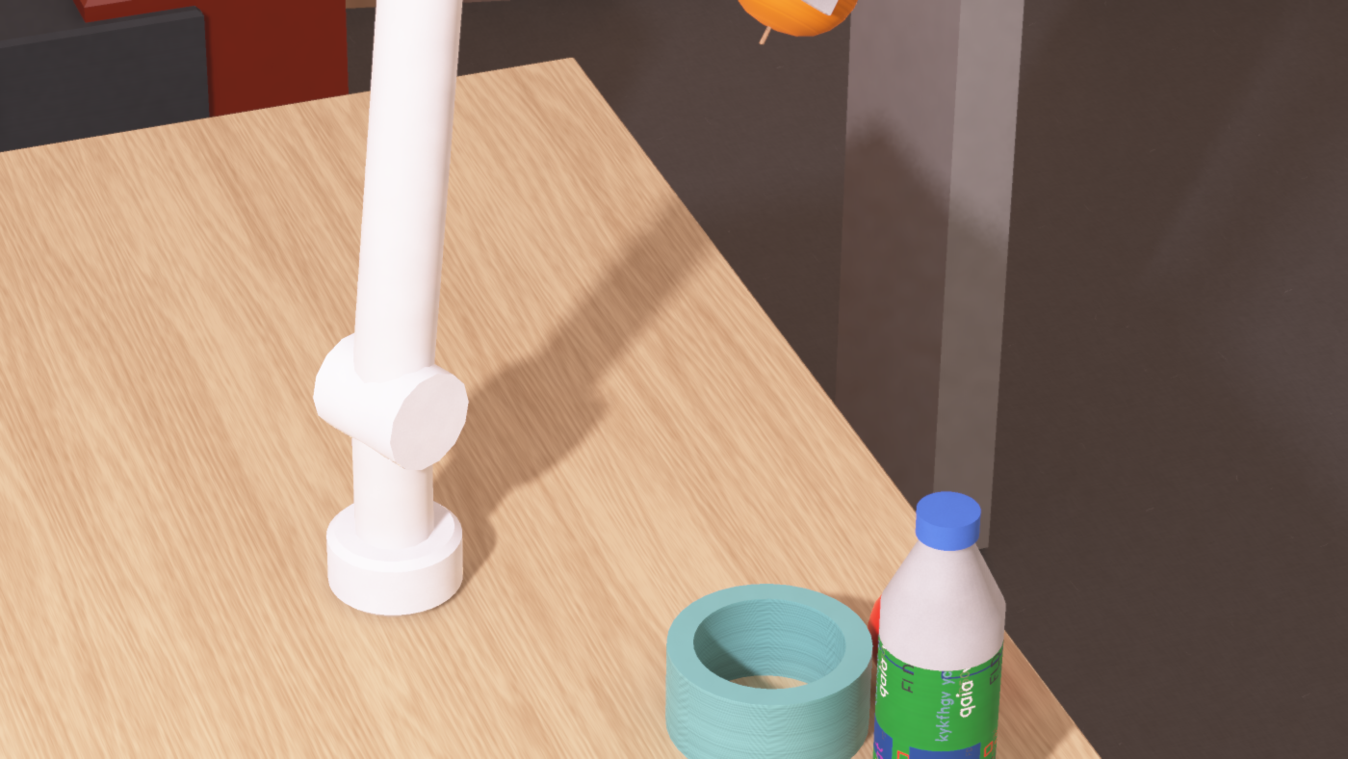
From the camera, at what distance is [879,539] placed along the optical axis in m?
2.239

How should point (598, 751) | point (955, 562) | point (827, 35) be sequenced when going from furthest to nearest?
1. point (827, 35)
2. point (598, 751)
3. point (955, 562)

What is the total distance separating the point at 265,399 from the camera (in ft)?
7.701

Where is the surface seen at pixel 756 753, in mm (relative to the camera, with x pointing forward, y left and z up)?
(2050, -40, -183)

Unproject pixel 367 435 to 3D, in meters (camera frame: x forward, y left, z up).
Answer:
(2.119, 0.155, -0.029)

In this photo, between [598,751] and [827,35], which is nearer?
[598,751]

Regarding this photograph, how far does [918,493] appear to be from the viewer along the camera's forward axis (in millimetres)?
3642

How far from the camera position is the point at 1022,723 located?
2103 mm

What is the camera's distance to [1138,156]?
4.262m

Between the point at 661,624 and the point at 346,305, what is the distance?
1.191ft

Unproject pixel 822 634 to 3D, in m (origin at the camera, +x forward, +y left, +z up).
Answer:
(2.106, -0.075, -0.128)

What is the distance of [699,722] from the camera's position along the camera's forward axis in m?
2.056

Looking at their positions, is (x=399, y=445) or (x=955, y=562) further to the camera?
(x=399, y=445)

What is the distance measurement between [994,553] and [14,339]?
4.711 feet

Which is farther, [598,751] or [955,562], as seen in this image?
[598,751]

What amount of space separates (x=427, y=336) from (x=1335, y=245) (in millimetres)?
2156

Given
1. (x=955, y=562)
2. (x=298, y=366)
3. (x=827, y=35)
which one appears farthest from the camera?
(x=827, y=35)

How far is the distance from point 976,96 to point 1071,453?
0.504m

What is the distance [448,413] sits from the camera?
83.84 inches

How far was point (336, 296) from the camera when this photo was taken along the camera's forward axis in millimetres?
2442

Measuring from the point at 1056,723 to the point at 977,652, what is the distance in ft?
0.514

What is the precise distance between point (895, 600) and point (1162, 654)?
5.279 feet

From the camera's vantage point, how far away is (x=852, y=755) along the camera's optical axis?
2.078 m
